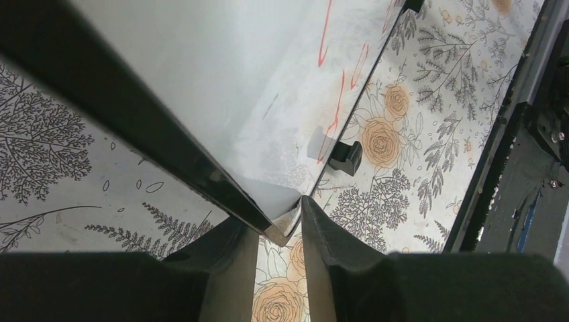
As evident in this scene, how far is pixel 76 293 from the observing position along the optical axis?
0.030 metres

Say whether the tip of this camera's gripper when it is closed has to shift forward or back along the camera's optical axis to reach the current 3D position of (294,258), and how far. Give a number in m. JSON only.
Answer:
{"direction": "forward", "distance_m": 0.042}

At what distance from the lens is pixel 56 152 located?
142mm

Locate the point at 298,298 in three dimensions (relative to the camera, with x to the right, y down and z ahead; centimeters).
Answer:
(0.8, 8.9, 18.9)

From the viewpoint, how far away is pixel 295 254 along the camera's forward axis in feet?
0.628

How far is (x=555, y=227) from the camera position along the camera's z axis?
1.059 ft

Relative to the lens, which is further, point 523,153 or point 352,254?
point 523,153

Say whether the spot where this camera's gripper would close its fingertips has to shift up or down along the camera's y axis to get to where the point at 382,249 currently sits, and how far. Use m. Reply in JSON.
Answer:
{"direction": "down", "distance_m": 0.047}

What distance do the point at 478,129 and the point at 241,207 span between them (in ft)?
0.959

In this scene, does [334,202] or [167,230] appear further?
[334,202]

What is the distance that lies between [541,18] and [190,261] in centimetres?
50.1

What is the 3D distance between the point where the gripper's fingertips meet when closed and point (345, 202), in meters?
0.078

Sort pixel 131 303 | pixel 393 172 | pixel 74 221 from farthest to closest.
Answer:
pixel 393 172
pixel 74 221
pixel 131 303

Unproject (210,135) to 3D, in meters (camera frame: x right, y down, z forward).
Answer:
(-0.016, -0.006, 0.059)

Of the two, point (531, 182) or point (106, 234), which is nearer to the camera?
point (106, 234)

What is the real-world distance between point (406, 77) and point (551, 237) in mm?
255

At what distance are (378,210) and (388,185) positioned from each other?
0.022m

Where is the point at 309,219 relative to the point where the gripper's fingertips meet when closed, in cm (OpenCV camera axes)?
(1.1, 0.2, -4.1)

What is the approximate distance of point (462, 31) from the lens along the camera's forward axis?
11.45 inches

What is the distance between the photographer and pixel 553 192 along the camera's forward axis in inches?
12.92

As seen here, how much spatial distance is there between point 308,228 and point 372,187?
5.25 inches

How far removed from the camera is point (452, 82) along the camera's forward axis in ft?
0.908

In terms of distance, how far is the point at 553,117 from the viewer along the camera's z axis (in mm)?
337

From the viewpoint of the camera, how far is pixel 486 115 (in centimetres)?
29.5

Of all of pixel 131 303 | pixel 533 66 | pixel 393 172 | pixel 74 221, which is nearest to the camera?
pixel 131 303

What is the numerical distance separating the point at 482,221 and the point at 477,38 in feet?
0.623

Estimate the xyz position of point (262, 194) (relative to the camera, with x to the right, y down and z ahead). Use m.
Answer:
(-0.008, 0.010, 0.100)
